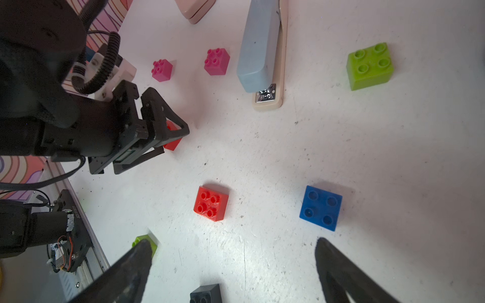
- If the pink brick at (218, 56) gets picked up only if it is not farther from the camera than the stapler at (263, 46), does the pink brick at (218, 56) get picked up?
= no
- Turning the photo 90 degrees so its right edge becomes the bottom, would the lime brick at (369, 63) be below or above the gripper?
= below
- Is the claim 'the pink brick at (218, 56) is nearer the camera than the stapler' true?
= no
- If this image were projected onto a thin translucent screen, which side of the lime brick at (369, 63) would the pink brick at (218, 56) seem to be on, right or left, to someone standing beside the projector?
= left
